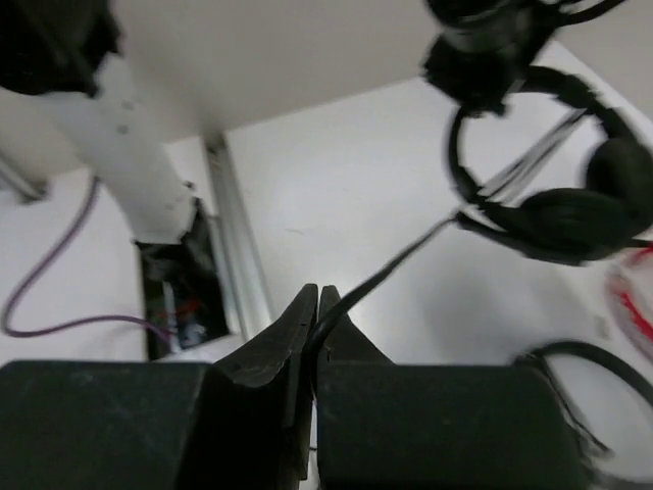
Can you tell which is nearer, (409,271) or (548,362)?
(548,362)

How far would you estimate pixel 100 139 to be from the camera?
0.309 m

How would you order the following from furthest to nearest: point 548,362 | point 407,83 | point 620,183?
point 407,83, point 548,362, point 620,183

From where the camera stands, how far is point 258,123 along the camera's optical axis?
2.400 feet

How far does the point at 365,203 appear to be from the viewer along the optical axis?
61.9 centimetres

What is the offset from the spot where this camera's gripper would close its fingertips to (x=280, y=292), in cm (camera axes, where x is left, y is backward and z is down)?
(7.0, -40.0, 5.0)

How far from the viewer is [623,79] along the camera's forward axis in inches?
27.51

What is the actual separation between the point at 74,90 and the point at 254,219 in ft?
1.191

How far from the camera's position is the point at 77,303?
560mm

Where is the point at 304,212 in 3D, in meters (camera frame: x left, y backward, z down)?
(0.047, -0.617, -0.045)

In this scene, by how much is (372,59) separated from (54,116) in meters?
0.544

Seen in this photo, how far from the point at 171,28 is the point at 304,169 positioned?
0.275m

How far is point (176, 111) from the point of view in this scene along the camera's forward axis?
0.661 m

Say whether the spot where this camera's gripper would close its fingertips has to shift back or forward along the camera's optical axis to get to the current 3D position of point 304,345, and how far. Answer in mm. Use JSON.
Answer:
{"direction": "back", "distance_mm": 61}

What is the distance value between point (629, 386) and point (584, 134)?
0.414m

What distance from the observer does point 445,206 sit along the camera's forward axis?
0.606 meters

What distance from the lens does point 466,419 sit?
0.101 ft

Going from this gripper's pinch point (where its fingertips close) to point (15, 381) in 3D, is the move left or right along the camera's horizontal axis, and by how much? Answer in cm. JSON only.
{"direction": "left", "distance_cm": 2.0}

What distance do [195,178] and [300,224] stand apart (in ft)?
0.666

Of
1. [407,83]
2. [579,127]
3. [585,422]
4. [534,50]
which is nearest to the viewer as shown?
[534,50]

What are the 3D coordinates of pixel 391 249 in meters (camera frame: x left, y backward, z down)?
(-0.079, -0.572, 0.011)

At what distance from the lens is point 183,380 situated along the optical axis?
0.033m

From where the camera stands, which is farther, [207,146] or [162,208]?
[207,146]

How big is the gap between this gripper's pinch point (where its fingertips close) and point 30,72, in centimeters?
23.5

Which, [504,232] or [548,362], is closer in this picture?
[504,232]

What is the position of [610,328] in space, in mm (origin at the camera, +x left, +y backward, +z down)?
(-341, -491, 107)

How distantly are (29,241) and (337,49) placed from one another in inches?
22.89
